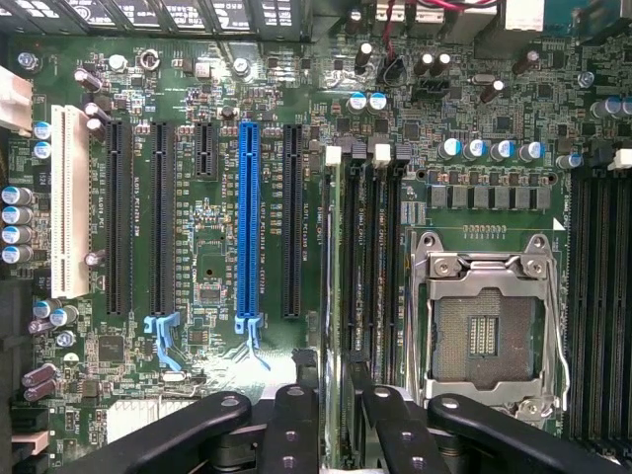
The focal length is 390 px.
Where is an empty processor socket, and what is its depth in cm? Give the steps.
Pixel: (490, 326)
Edge pixels: (425, 327), (560, 329)
Span in the image = √((560 - 425)² + (329 - 327)²) = 135 px
Physical span ≈ 6.8 cm
Depth = focal length · physical span / span in the image = 390 · 6.8 / 135 = 19.6 cm
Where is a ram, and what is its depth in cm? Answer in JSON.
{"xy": [336, 295], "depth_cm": 18.8}
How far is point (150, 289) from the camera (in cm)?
18.2
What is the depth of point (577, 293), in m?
0.190
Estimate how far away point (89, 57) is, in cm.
18.3
